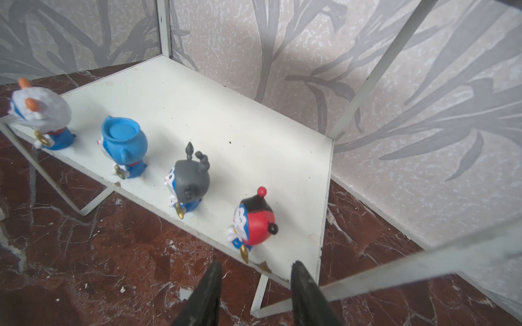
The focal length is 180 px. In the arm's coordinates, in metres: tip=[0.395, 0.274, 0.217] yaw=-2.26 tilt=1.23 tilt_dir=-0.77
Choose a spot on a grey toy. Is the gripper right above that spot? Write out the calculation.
Grey toy: pixel (187, 180)
Going straight down, the gripper lands at: (216, 317)
Offset right in the image: about -0.043 m
Offset up in the image: about 0.047 m
Image right, in the arm's axes = (cos(yaw), sin(yaw)) = (cos(-2.26), sin(-2.26)) = (-0.636, -0.772)
Image up, in the arm's axes = (-sin(yaw), cos(yaw)) = (0.772, -0.636)
Move = offset right * image right + offset up * image up = -0.043 * (-0.636, -0.772) + 0.047 * (0.772, -0.636) = (0.064, 0.003) m
Target = tip + move = (0.395, 0.274) + (0.064, 0.003) = (0.459, 0.277) m
Distance to move = sqrt(0.064^2 + 0.003^2) = 0.064 m
Lined up (within 0.02 m)? 0.064 >= 0.02, so no
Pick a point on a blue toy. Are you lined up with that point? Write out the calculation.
Blue toy: pixel (124, 144)
Going straight down, the gripper lands at: (216, 317)
Offset right in the image: about -0.089 m
Offset up in the image: about 0.068 m
Image right, in the arm's axes = (cos(yaw), sin(yaw)) = (cos(-2.26), sin(-2.26)) = (-0.636, -0.772)
Image up, in the arm's axes = (-sin(yaw), cos(yaw)) = (0.772, -0.636)
Move = offset right * image right + offset up * image up = -0.089 * (-0.636, -0.772) + 0.068 * (0.772, -0.636) = (0.109, 0.025) m
Target = tip + move = (0.395, 0.274) + (0.109, 0.025) = (0.504, 0.299) m
Distance to move = sqrt(0.109^2 + 0.025^2) = 0.112 m
Lined up (within 0.02 m)? 0.112 >= 0.02, so no
